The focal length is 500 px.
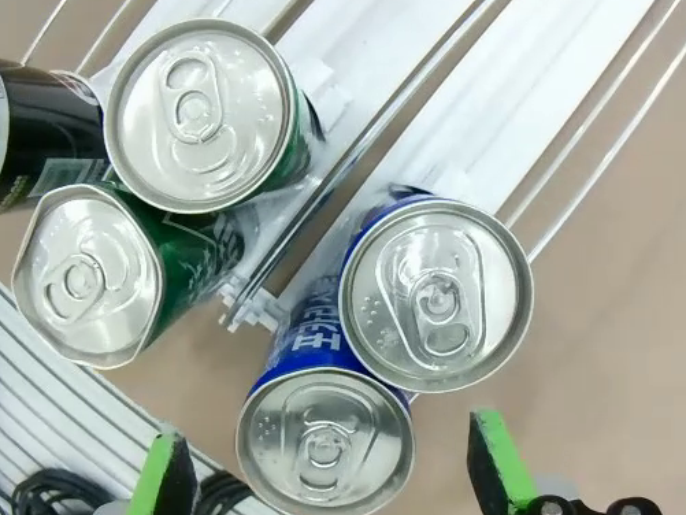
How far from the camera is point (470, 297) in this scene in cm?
12.3

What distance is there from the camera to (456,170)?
0.251 m

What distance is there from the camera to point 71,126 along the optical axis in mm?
159

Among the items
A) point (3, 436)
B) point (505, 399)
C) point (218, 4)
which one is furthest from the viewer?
point (3, 436)

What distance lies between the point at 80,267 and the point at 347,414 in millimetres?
83

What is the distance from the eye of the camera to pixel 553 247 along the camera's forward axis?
263 millimetres

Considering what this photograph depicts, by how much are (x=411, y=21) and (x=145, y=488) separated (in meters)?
0.238

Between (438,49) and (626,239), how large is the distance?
0.152 metres

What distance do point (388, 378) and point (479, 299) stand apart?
1.22 inches

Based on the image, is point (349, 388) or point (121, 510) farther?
point (349, 388)

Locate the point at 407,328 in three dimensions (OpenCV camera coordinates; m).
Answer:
(0.016, 0.018, 0.124)

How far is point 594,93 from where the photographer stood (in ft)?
0.817

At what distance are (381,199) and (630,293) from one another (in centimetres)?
16.2

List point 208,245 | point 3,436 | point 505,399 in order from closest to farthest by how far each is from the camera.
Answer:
point 208,245
point 505,399
point 3,436

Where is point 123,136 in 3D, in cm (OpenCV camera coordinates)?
(-5.7, -3.2, 12.0)

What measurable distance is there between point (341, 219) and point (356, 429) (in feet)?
0.459

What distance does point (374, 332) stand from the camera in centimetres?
12.4

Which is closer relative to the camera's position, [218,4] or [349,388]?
[349,388]

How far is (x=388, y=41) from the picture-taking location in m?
0.242

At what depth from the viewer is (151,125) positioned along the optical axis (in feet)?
0.391

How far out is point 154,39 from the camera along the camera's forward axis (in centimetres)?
11.5

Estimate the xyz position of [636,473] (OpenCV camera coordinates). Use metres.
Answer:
(0.206, 0.149, 0.285)

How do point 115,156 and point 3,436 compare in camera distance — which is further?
point 3,436
